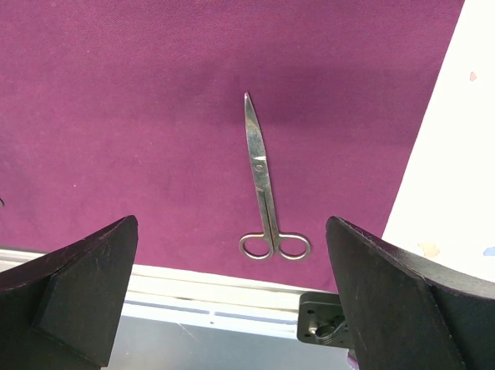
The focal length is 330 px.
Q: Left or right: which way must the jaws travel to line up with the thin metal instrument located at (271, 234)?
A: Right.
Q: If I'm looking through this camera, how far away is the thin metal instrument located at (271, 234)?
A: 0.239 meters.
